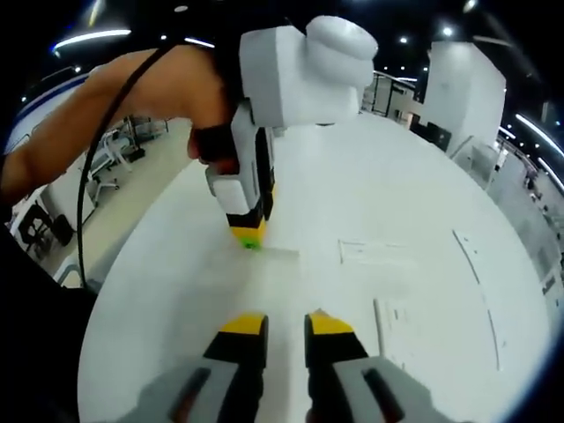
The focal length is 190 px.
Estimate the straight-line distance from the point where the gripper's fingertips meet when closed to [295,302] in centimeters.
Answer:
5.0

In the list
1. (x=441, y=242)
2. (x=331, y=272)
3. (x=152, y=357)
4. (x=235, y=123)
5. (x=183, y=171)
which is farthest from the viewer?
(x=183, y=171)

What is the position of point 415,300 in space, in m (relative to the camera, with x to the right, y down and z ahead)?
(0.159, 0.091, 0.169)

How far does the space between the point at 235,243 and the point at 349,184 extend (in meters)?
0.24

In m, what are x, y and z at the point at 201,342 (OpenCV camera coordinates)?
(-0.076, 0.108, 0.135)

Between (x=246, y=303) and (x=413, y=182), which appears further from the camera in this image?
(x=413, y=182)

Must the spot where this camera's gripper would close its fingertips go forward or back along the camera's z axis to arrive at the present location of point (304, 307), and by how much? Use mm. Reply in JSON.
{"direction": "forward", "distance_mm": 41}

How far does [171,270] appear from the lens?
0.19 meters

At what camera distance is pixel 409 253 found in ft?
0.73

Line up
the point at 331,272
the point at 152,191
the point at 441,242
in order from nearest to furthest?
the point at 331,272 → the point at 441,242 → the point at 152,191

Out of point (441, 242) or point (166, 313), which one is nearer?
point (166, 313)

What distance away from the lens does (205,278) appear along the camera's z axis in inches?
7.27

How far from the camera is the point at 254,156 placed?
113mm

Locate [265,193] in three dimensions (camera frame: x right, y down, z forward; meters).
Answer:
(-0.019, -0.033, 0.195)

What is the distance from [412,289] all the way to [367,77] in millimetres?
226

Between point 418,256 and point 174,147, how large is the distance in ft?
11.23

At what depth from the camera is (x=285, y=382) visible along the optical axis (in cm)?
11.5

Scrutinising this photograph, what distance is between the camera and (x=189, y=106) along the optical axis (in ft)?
0.27

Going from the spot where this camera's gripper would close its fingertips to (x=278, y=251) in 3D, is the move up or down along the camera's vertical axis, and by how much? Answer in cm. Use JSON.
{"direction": "up", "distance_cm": 2.4}

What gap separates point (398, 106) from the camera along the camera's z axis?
448.2 cm

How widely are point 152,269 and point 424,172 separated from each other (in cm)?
70.9

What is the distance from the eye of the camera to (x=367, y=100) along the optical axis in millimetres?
4963

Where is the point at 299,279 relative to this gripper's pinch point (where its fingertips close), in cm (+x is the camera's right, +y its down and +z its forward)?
(0.5, 0.3, 6.5)

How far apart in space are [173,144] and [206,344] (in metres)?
3.54

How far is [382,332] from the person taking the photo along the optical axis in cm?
14.6

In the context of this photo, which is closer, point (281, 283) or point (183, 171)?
point (281, 283)

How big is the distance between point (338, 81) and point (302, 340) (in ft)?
0.63
